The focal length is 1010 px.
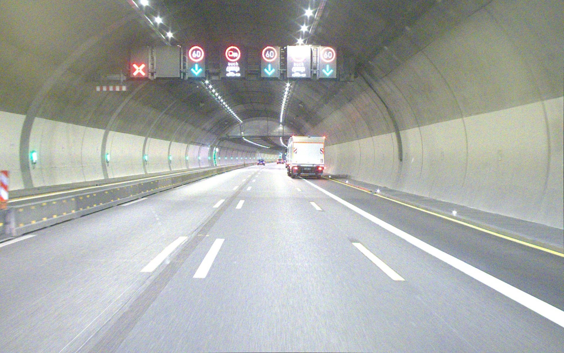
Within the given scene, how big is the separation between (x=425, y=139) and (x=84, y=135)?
1777 cm

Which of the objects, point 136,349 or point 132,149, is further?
point 132,149

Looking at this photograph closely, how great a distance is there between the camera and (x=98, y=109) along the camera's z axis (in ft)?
174

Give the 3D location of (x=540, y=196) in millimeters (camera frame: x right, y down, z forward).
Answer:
(6638, 609, 25695)

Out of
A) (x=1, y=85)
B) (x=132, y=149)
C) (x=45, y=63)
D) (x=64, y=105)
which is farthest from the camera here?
(x=132, y=149)

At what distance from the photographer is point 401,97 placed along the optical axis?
156 feet

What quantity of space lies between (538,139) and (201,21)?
960 inches

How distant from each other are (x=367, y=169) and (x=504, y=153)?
1719 inches

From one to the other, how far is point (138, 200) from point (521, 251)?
17680mm

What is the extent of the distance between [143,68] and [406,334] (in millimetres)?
38982

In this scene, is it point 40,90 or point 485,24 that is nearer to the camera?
point 485,24

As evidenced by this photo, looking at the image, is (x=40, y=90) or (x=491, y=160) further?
(x=40, y=90)

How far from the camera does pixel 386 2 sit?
109 feet

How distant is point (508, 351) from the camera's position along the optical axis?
841 centimetres

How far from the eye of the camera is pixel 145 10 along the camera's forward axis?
39717 millimetres

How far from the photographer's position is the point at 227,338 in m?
8.63

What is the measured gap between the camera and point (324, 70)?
47042mm

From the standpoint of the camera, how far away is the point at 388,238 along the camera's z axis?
20.5m

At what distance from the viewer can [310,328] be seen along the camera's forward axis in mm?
9247

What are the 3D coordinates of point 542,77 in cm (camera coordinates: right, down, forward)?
(639, -231, 2457)

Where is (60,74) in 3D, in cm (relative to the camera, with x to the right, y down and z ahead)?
(-882, -392, 4046)

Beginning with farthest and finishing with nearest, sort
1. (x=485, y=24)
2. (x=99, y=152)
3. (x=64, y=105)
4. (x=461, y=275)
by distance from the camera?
1. (x=99, y=152)
2. (x=64, y=105)
3. (x=485, y=24)
4. (x=461, y=275)

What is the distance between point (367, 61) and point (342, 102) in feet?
88.1
